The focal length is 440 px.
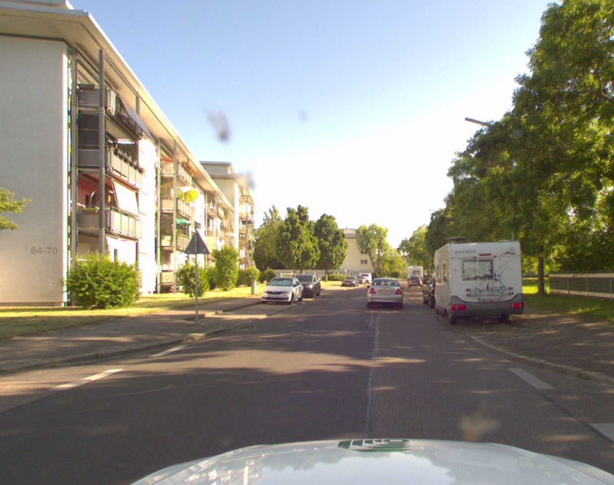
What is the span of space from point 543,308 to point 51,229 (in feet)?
69.7

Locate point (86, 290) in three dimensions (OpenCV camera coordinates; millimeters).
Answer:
(-8151, 1847, 17774)

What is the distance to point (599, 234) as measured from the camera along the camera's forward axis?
21.0 m

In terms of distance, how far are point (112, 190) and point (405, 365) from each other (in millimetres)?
23077

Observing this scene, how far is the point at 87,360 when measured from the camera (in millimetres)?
9043

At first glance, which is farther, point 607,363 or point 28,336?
point 28,336

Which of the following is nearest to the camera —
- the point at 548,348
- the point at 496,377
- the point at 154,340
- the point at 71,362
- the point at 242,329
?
the point at 496,377

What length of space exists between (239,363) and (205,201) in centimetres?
5462

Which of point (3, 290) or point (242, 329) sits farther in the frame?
point (3, 290)

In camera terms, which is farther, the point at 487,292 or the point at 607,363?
the point at 487,292

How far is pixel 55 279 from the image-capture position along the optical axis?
20898 mm

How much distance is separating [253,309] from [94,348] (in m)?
10.3

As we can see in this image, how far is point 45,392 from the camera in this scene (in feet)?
21.1

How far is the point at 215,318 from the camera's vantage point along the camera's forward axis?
16.6m

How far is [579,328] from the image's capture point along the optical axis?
10.3 meters

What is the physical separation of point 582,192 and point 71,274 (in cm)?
1867

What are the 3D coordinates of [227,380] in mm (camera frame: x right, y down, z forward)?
(-1117, 2006, 6479)

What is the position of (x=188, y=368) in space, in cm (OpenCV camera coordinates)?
(-192, 210, 750)

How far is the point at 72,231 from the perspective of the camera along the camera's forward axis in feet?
70.1

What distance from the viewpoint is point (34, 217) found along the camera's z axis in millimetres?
21047

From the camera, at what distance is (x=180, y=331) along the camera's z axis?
12626 millimetres

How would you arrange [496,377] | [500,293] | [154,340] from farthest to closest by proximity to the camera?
[500,293] → [154,340] → [496,377]

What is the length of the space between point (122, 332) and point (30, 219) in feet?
38.8
